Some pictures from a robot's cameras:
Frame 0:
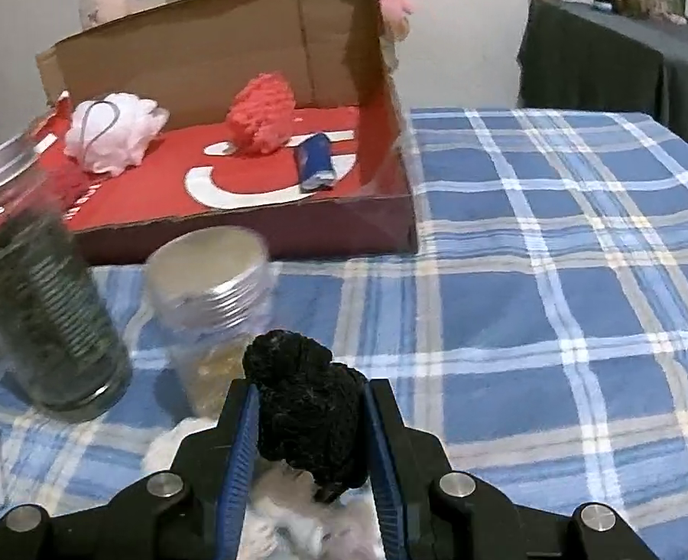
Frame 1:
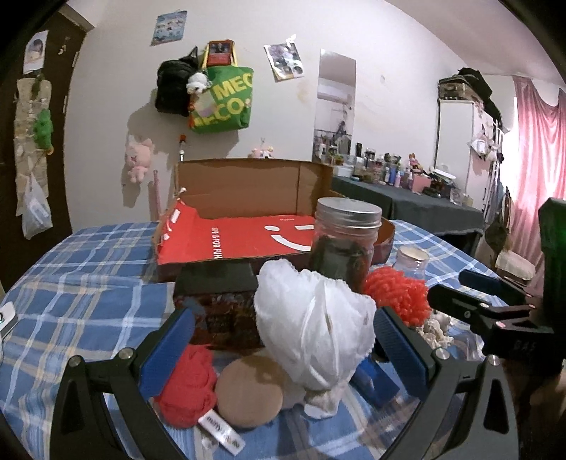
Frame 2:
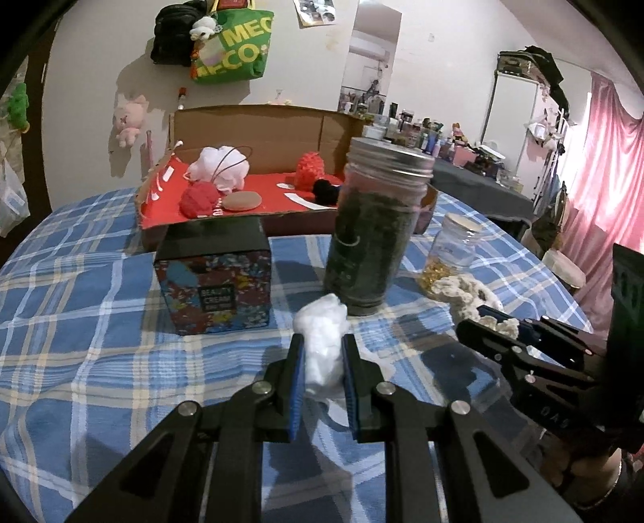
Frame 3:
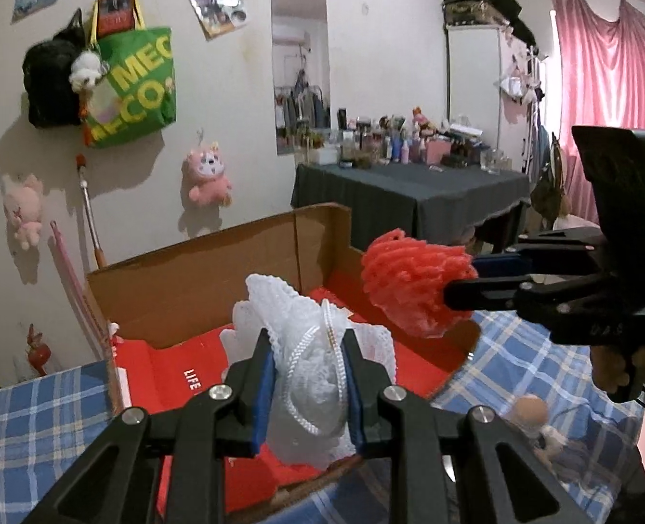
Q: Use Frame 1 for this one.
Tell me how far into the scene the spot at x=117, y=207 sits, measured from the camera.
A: It's 109 cm away.
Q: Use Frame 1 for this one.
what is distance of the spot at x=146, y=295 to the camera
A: Around 22 cm.
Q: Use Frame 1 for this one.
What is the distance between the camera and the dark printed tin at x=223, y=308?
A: It's roughly 16 cm from the lens.
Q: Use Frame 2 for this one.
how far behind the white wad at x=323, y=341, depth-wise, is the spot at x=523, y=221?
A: Looks like 114 cm.
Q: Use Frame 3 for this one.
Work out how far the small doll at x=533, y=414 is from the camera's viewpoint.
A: Somewhere near 17 cm.
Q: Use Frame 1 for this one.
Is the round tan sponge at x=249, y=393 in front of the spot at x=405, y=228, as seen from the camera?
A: Yes
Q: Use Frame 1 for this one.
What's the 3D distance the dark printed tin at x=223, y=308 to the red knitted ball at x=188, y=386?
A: Roughly 7 cm in a straight line.
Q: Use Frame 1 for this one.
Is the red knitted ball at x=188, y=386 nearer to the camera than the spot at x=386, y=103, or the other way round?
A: That would be the red knitted ball at x=188, y=386.
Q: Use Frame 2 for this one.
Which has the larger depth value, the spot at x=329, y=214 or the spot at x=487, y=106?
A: Farther: the spot at x=487, y=106
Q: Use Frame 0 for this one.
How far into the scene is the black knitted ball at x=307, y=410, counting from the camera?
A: I'd say 11 cm.
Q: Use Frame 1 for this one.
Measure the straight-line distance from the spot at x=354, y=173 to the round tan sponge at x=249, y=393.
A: Around 144 cm.
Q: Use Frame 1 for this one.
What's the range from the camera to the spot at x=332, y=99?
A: The spot at x=332, y=99 sits about 120 cm away.
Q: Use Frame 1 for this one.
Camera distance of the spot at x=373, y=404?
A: Somewhere near 13 cm.
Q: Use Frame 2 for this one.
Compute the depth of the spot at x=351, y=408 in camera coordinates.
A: Close to 8 cm.
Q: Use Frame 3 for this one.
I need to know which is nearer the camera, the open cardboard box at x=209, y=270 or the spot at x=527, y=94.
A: It's the open cardboard box at x=209, y=270.
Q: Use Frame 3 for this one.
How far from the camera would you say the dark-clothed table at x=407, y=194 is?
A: Estimated at 86 cm.
